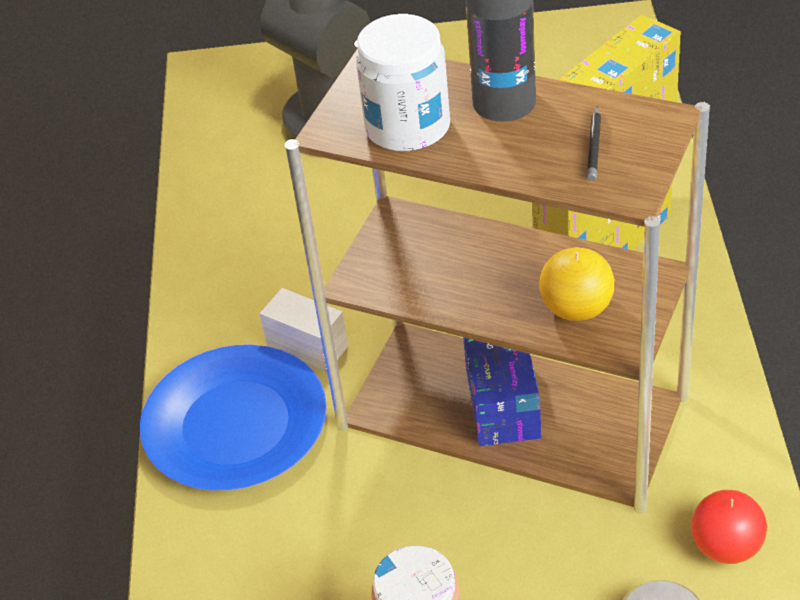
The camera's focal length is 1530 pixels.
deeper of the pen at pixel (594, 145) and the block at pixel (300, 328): block
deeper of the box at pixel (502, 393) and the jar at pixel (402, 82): box
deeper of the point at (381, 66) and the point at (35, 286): point at (35, 286)
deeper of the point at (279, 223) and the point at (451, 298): point at (279, 223)
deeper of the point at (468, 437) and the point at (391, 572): point at (468, 437)
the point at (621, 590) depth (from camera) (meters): 1.55
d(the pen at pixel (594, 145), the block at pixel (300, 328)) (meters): 0.51
